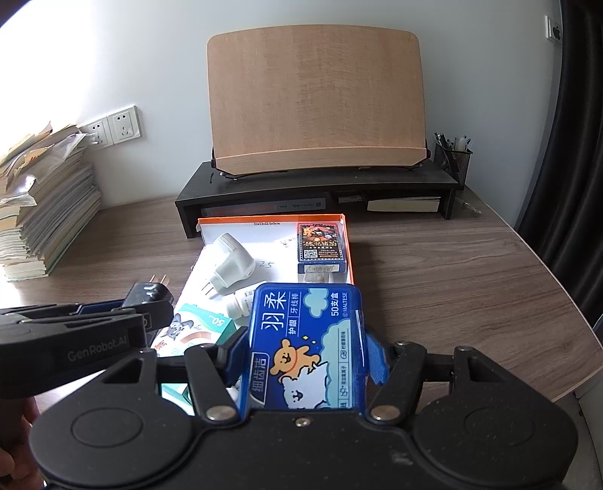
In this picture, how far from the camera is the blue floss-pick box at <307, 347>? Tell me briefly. Around 11.9 centimetres.
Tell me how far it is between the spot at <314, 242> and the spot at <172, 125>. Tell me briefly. Looks like 46.2 centimetres.
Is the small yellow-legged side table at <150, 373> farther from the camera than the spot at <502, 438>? I don't see any small yellow-legged side table in this image.
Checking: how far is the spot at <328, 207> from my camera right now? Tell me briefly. 52.4 centimetres from the camera.
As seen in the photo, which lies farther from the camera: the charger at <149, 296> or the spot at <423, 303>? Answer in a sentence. The farther one is the spot at <423, 303>.
